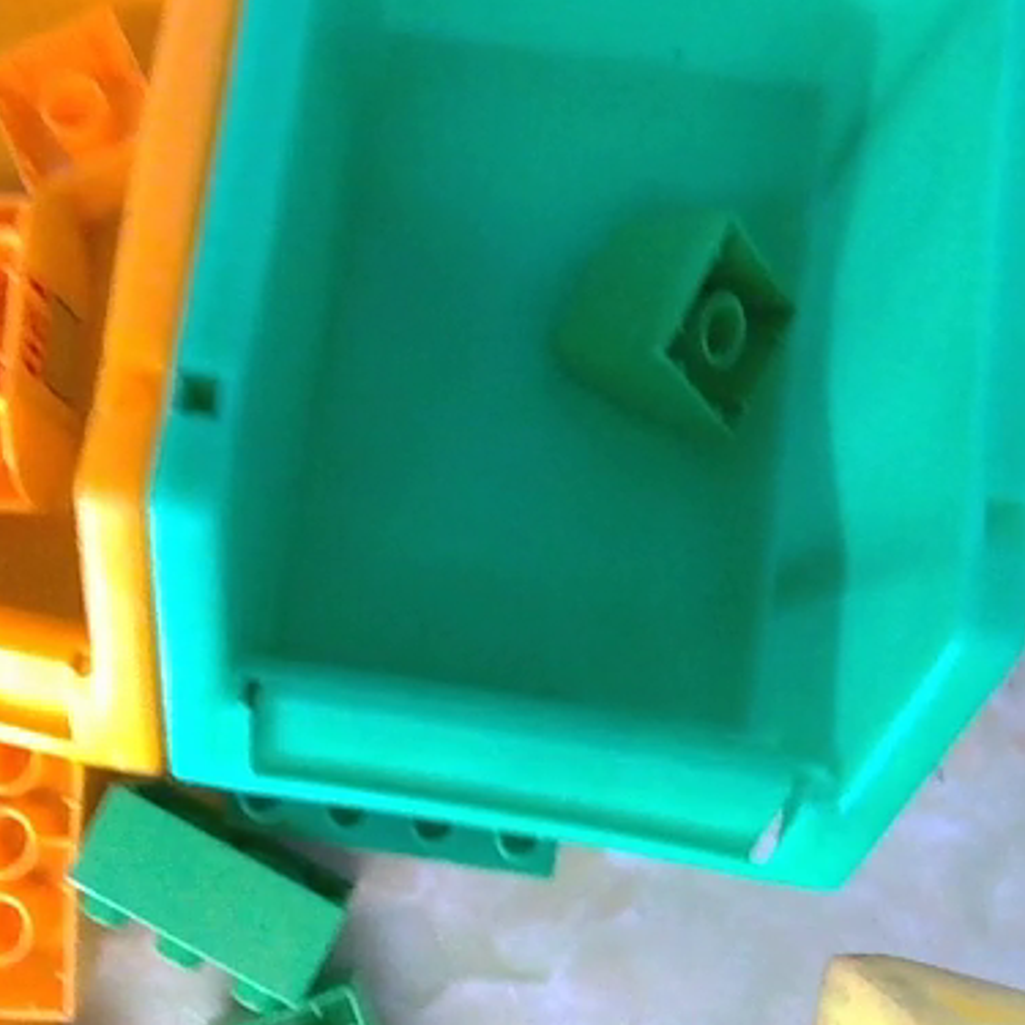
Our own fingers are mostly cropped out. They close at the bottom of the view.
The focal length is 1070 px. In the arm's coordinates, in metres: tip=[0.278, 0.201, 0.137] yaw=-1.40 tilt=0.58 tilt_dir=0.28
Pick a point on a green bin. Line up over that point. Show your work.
Green bin: pixel (507, 766)
Going straight down, the gripper lands at: (440, 870)
Error right in the image ~ 0.013 m
Error up in the image ~ 0.021 m
Image right, in the arm's axes = (cos(yaw), sin(yaw)) = (cos(-1.40), sin(-1.40)) = (0.170, -0.985)
Image up, in the arm's axes = (-sin(yaw), cos(yaw)) = (0.985, 0.170)
Move = error right * image right + error up * image up = 0.013 * (0.170, -0.985) + 0.021 * (0.985, 0.170) = (0.023, -0.009) m
New position = tip + move = (0.278, 0.201) + (0.023, -0.009) = (0.301, 0.192) m
Distance to move = sqrt(0.023**2 + (-0.009)**2) = 0.025 m
Lined up to begin with (within 0.02 m)? 0.025 >= 0.02, so no
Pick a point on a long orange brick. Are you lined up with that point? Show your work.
Long orange brick: pixel (1, 835)
Going straight down, the gripper lands at: (440, 870)
Error right in the image ~ -0.084 m
Error up in the image ~ 0.009 m
Image right, in the arm's axes = (cos(yaw), sin(yaw)) = (cos(-1.40), sin(-1.40)) = (0.170, -0.985)
Image up, in the arm's axes = (-sin(yaw), cos(yaw)) = (0.985, 0.170)
Move = error right * image right + error up * image up = -0.084 * (0.170, -0.985) + 0.009 * (0.985, 0.170) = (-0.005, 0.084) m
New position = tip + move = (0.278, 0.201) + (-0.005, 0.084) = (0.273, 0.285) m
Distance to move = sqrt((-0.005)**2 + 0.084**2) = 0.084 m
Lined up (within 0.02 m)? 0.084 >= 0.02, so no
